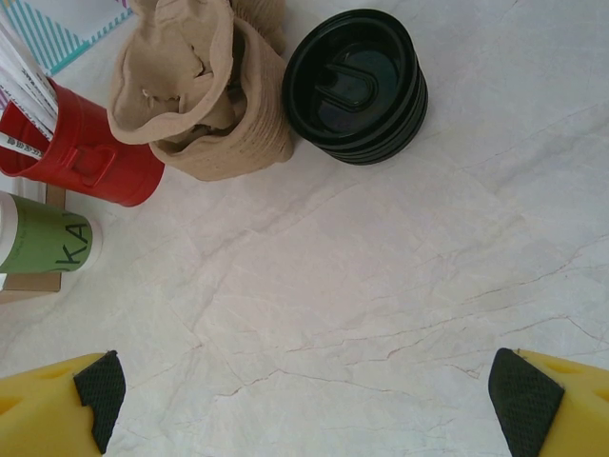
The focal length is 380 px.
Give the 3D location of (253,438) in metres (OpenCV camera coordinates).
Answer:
(-0.037, 0.168, 0.300)

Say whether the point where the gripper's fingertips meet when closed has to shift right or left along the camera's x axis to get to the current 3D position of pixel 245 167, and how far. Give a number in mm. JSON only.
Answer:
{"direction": "left", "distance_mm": 42}

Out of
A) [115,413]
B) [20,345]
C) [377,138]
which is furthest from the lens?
[20,345]

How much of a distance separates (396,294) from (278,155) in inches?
5.29

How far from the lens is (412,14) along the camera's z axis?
0.299 meters

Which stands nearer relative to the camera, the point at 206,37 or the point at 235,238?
the point at 206,37

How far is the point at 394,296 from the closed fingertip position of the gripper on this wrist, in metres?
0.188

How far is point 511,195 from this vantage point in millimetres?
244

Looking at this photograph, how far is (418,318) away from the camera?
0.847ft

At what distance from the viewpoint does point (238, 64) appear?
26.6cm

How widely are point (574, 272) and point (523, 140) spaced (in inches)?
3.55

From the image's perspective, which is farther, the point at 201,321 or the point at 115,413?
the point at 201,321

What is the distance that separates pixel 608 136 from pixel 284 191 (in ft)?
0.741

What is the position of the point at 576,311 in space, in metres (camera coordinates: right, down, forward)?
(0.163, 0.048, 0.218)

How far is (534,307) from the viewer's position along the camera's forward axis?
0.749 feet

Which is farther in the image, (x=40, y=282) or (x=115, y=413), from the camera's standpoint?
(x=40, y=282)

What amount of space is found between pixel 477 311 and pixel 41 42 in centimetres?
64.6

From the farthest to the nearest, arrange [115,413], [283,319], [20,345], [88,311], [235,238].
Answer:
[20,345] > [88,311] > [235,238] > [283,319] > [115,413]

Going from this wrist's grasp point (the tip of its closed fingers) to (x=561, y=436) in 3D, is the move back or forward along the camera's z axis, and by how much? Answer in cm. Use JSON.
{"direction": "back", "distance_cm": 2.4}

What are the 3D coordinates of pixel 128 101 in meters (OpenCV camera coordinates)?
(-0.123, -0.092, 0.267)

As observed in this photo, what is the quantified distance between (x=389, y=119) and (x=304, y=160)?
113 millimetres

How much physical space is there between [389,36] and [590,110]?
13.4 centimetres

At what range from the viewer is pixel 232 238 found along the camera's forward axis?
13.53 inches

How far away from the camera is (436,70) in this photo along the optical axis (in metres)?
0.282

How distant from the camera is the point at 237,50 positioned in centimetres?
26.5

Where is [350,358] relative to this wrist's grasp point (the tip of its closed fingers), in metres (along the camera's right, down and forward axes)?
(0.036, 0.060, 0.182)

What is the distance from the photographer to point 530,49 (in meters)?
0.254
